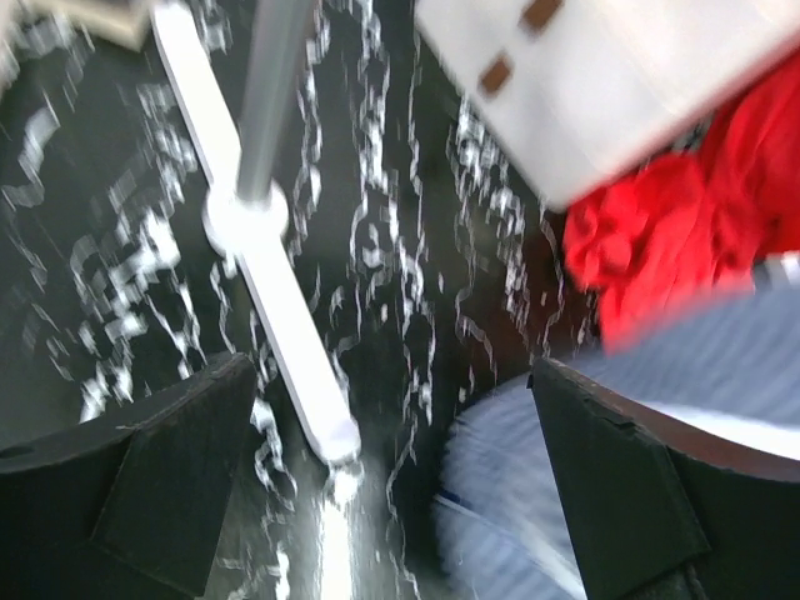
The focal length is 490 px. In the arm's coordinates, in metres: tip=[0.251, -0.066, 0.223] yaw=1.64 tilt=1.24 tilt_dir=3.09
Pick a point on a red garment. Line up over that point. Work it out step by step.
Red garment: at (673, 234)
Spot straight below the gripper: (300, 431)
Error right in the image ~ 0.317 m
Error up in the image ~ 0.183 m
Image right, in the arm's axes = (cos(yaw), sin(yaw)) = (cos(1.64), sin(1.64)) = (-0.069, 0.998)
Image up, in the arm's axes = (-sin(yaw), cos(yaw)) = (-0.998, -0.069)
Move = error right * image right + error up * image up = 0.317 * (-0.069, 0.998) + 0.183 * (-0.998, -0.069) = (-0.205, 0.304) m
New position = tip + move = (0.251, -0.066) + (-0.205, 0.304) = (0.046, 0.238) m
Distance to move = sqrt((-0.205)**2 + 0.304**2) = 0.367 m
Lined up before moving (within 0.02 m)? 0.367 >= 0.02, so no
